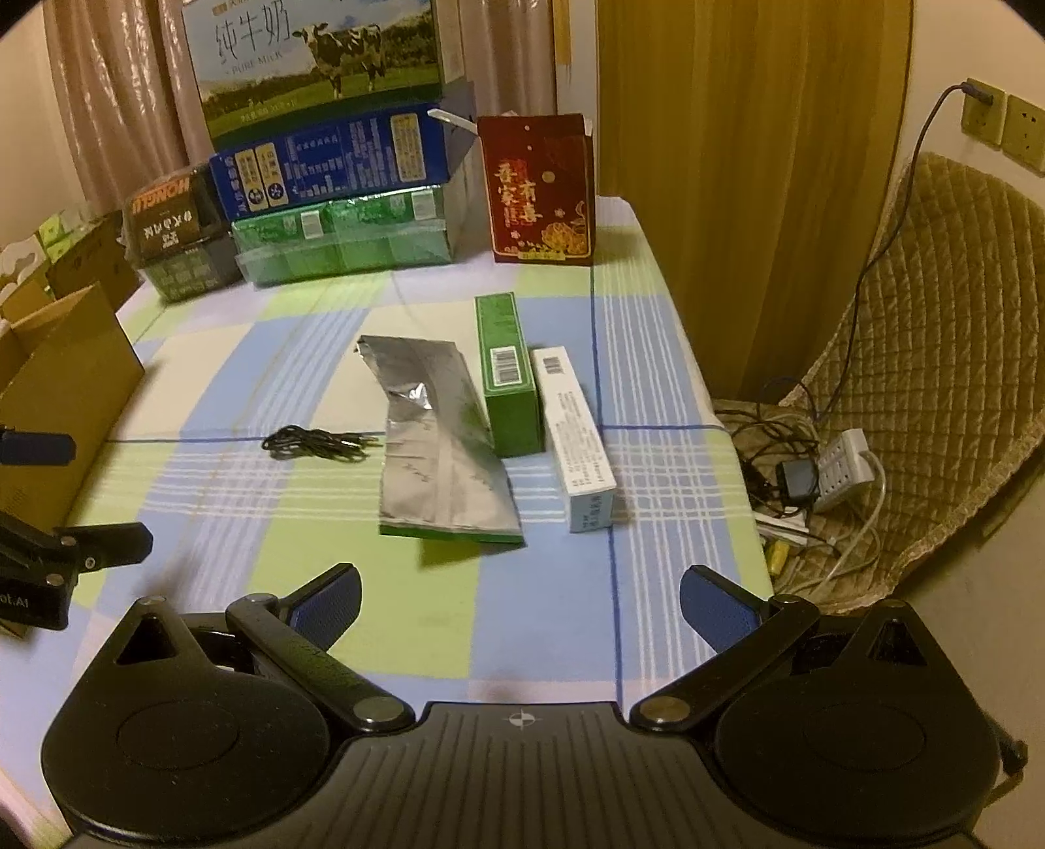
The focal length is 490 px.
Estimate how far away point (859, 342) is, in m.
0.63
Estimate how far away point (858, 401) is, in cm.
63.9
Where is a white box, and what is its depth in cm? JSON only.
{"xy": [578, 437], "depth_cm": 28.0}
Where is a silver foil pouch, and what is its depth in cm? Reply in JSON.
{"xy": [437, 445], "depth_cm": 27.7}
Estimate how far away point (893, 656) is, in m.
0.07
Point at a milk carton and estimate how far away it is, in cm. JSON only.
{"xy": [321, 59], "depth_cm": 32.3}
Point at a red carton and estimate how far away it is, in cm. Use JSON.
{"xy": [538, 190], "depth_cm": 41.8}
